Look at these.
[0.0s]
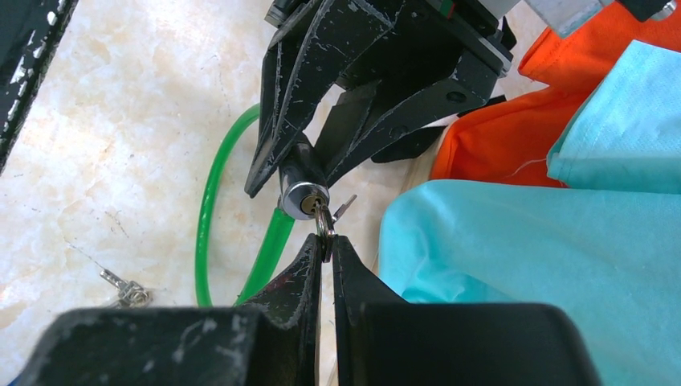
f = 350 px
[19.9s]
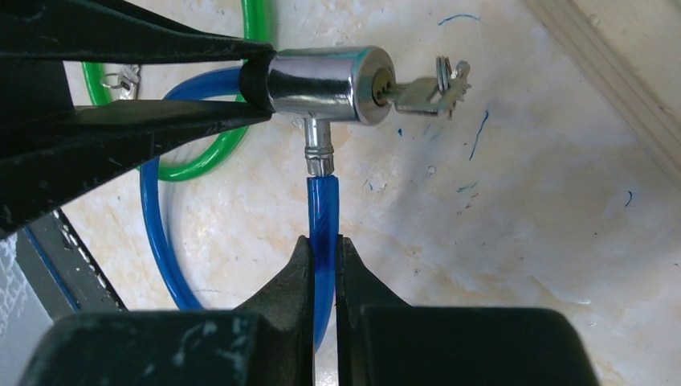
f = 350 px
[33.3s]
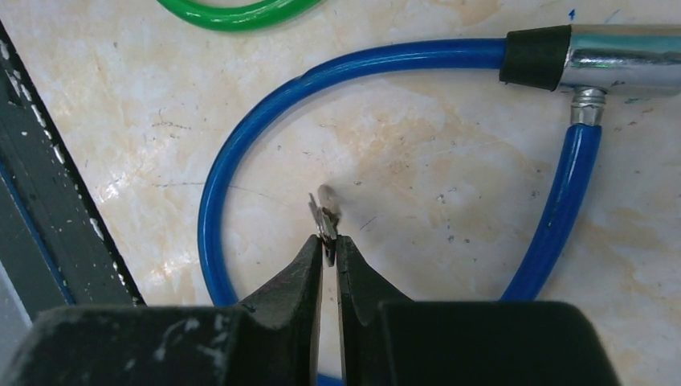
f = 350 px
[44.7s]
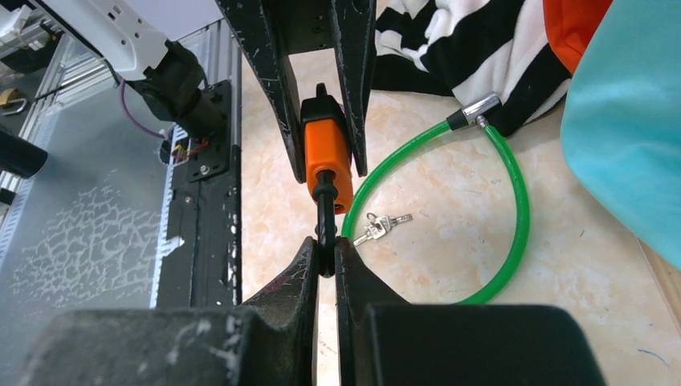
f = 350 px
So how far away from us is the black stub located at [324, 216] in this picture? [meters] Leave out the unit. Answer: 0.138
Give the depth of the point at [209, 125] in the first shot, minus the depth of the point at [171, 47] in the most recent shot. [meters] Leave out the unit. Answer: -0.070
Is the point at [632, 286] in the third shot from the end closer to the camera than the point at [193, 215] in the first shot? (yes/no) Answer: yes
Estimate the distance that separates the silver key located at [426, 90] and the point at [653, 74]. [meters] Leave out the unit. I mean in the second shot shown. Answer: 0.100
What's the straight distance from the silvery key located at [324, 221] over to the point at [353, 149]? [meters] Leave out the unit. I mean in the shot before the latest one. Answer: 0.041
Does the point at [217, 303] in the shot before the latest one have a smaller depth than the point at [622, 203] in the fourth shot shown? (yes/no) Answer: yes
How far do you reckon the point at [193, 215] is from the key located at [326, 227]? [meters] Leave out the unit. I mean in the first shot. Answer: 0.273
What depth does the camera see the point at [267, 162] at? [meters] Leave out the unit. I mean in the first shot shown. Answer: 0.169
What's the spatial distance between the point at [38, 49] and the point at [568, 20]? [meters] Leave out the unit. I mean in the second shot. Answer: 0.181
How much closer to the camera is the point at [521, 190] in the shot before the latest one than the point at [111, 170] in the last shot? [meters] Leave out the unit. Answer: 0.454
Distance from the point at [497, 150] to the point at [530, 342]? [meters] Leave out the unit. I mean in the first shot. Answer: 0.374
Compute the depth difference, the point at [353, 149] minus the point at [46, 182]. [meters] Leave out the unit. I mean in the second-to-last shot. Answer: -0.084
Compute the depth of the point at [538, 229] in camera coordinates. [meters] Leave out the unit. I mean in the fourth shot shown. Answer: 0.330
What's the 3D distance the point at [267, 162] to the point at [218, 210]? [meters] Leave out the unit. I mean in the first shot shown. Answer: 0.236
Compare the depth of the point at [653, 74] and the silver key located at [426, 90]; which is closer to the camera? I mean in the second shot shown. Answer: silver key located at [426, 90]
